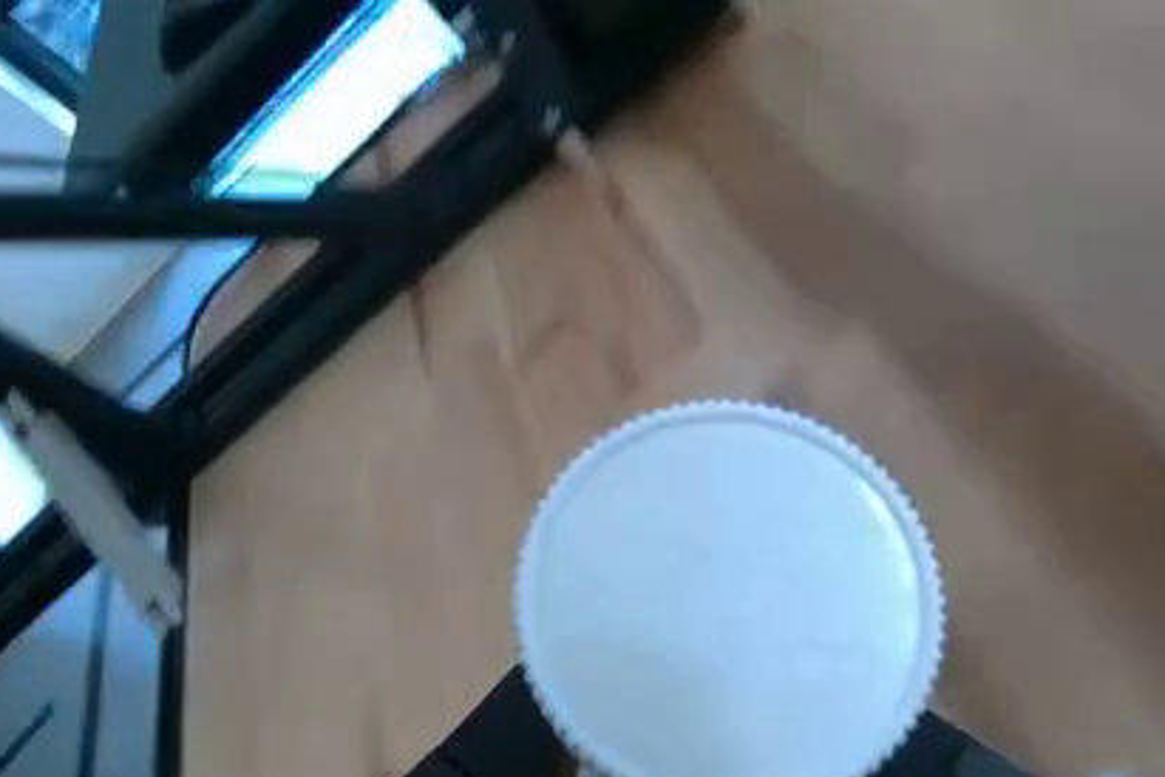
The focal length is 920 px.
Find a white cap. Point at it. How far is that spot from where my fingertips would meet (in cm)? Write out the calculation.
Where the fingertips would meet: at (683, 666), depth: about 10.9 cm
White cap: at (729, 579), depth: about 6.1 cm
Ahead = object depth - fingertip depth = 6.1 - 10.9 = -4.8 cm
Right of the fingertips: about -0.2 cm
Down from the fingertips: about -1.4 cm
Distance = sqrt(ahead^2 + right^2 + down^2) = sqrt((-4.8)^2 + (-0.2)^2 + (-1.4)^2) = 5.0 cm
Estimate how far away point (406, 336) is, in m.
0.489
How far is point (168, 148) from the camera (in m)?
0.769
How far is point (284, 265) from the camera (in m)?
0.614
